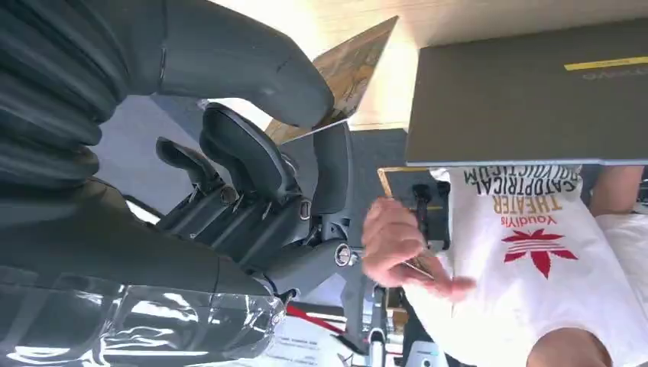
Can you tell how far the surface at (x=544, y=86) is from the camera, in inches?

12.2

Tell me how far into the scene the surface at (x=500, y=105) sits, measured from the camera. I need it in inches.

12.0

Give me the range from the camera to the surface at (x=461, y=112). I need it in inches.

12.1

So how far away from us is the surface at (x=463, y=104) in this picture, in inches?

12.6

